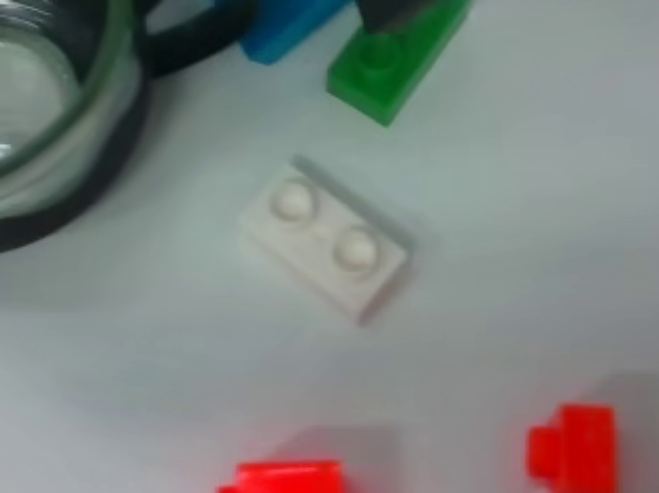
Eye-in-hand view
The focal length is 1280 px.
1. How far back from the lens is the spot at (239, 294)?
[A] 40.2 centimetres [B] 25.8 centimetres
[B]
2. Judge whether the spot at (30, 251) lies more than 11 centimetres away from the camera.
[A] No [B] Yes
[B]
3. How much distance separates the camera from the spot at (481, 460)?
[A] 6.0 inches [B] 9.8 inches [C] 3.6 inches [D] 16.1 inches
[B]
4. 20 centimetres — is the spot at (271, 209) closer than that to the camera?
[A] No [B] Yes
[A]
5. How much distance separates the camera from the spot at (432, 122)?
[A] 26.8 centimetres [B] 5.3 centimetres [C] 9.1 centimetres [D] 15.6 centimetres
[A]
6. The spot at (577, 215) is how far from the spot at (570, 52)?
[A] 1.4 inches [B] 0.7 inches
[A]
